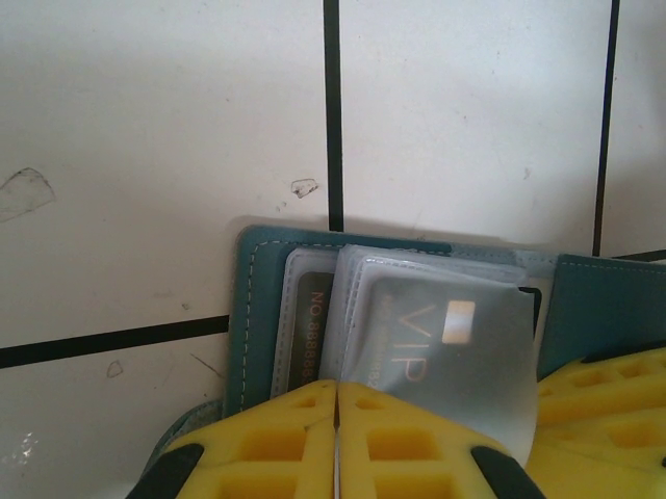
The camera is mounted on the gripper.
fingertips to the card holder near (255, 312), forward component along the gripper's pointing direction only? 7 mm.
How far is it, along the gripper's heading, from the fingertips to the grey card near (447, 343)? 11 mm.
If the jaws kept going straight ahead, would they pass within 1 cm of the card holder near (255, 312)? No.
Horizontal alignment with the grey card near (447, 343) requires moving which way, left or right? Right.
